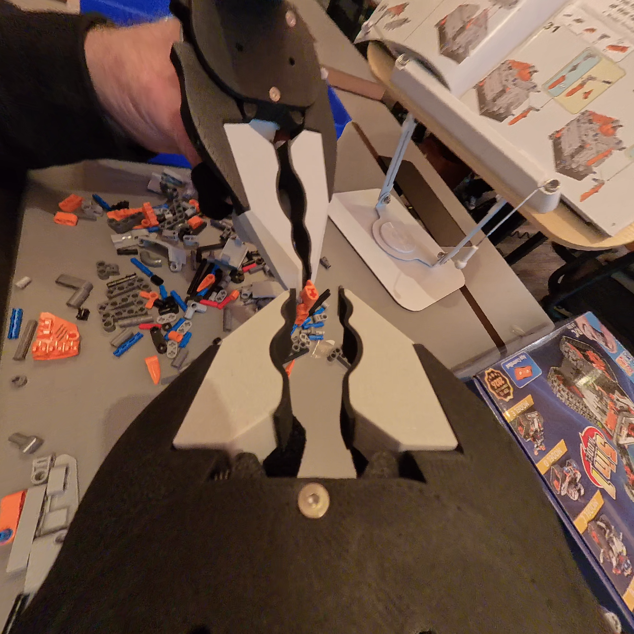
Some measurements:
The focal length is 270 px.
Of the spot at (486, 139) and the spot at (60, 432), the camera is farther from the spot at (486, 139).
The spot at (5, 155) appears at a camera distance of 206 mm.
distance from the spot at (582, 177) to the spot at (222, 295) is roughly 337 mm
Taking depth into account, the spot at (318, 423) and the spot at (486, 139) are 295 mm apart.
